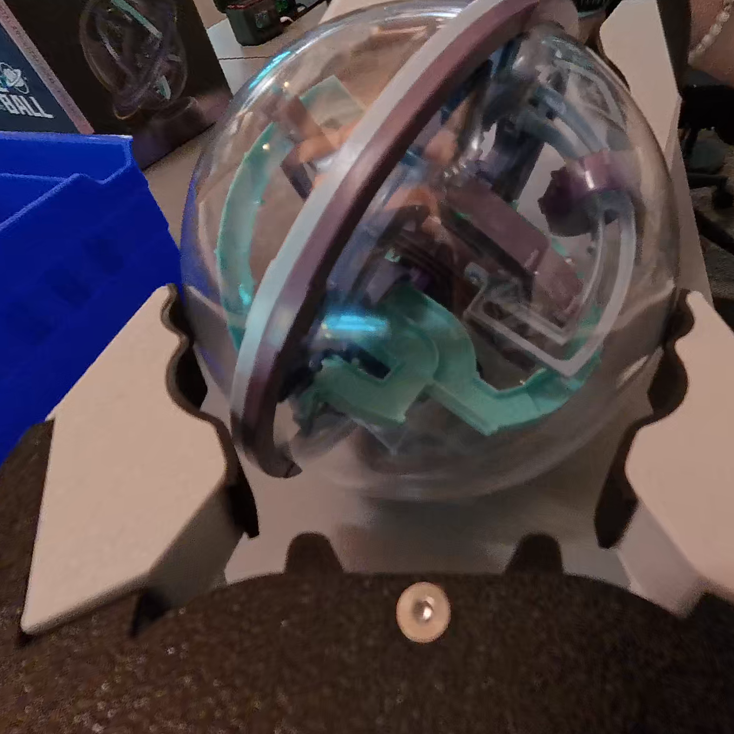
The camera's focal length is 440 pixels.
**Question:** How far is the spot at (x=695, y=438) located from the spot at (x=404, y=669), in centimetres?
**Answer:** 6.0 centimetres.

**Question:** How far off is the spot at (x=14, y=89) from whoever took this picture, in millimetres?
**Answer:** 392 millimetres.

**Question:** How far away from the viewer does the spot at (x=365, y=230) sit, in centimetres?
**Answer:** 8.6 centimetres.

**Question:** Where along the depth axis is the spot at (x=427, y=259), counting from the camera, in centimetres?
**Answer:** 8.9 centimetres.

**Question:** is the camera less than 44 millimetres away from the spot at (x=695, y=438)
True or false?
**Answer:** False.

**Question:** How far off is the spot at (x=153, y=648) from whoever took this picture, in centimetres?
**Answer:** 5.5 centimetres.

